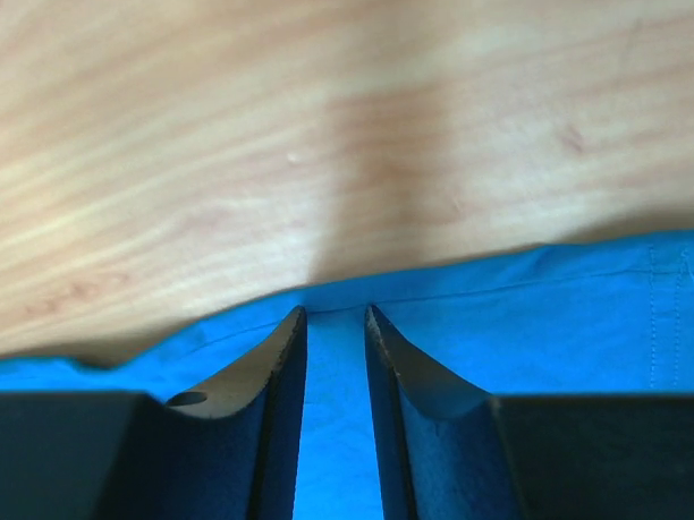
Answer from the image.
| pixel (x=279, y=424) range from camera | 8cm. |
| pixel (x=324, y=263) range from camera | 14cm. |
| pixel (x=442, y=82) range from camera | 12cm. |
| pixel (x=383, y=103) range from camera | 12cm. |
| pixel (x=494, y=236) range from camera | 13cm. |
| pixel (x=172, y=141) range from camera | 13cm. |
